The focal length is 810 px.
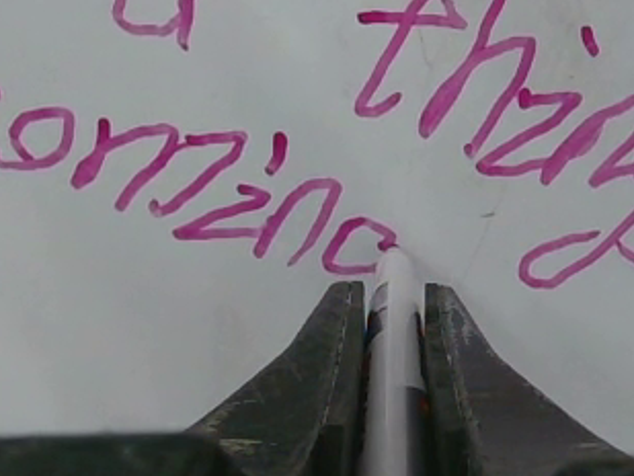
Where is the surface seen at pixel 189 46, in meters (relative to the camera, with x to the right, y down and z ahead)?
(-0.024, -0.037, 0.158)

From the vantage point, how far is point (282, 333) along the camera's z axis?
0.178 m

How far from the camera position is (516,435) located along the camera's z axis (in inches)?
3.24

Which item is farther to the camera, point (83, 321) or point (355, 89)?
point (83, 321)

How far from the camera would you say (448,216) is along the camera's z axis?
0.529 ft

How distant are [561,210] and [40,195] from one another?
10.9 cm

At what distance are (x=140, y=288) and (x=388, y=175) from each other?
0.060 meters

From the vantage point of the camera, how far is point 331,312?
124 mm

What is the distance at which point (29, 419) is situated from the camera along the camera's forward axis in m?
0.191

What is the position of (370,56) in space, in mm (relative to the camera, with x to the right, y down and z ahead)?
(10, -35, 152)

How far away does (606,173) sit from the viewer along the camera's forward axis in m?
0.155

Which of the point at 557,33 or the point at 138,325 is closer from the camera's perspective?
the point at 557,33

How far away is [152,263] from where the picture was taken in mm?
177

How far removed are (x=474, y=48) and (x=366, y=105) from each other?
2.4 centimetres

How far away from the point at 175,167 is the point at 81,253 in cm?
3.0

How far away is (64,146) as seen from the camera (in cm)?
17.2

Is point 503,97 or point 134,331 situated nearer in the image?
point 503,97

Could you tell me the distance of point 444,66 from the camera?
0.493ft

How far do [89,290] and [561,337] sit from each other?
0.336ft

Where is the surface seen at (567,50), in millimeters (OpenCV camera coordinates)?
(47, -35, 146)
